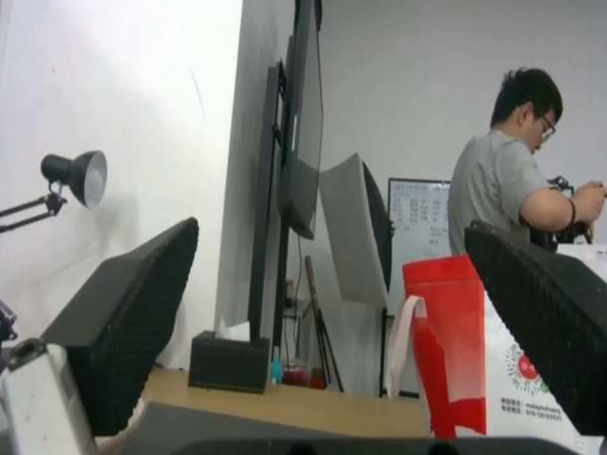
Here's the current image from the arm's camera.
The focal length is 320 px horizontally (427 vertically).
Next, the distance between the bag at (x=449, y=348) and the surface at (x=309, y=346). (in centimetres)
~281.9 centimetres
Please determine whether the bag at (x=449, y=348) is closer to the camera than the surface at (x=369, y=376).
yes
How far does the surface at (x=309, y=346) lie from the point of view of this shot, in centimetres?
~312.1 centimetres
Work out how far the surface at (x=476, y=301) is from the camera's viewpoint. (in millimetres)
~393 millimetres
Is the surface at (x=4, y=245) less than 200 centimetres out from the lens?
yes
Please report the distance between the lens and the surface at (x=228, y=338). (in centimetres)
~87.9 centimetres
